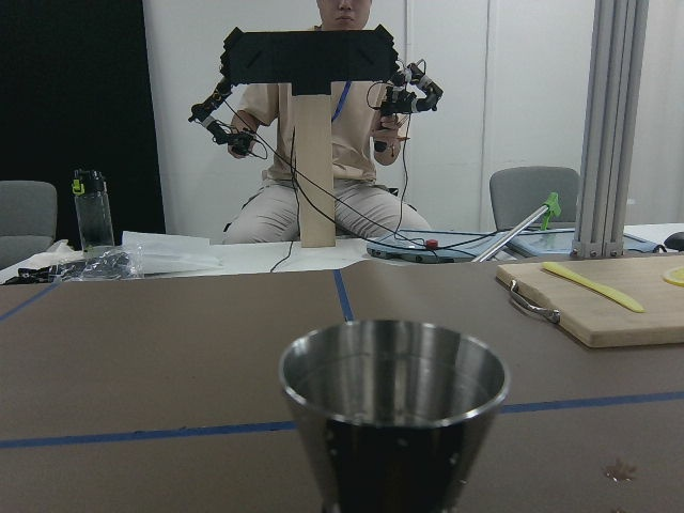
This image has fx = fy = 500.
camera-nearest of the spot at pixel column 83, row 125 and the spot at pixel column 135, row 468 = The spot at pixel column 135, row 468
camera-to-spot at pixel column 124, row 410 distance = 37.7 cm
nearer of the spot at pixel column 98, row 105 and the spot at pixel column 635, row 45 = The spot at pixel column 635, row 45
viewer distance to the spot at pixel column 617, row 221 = 73.0 cm
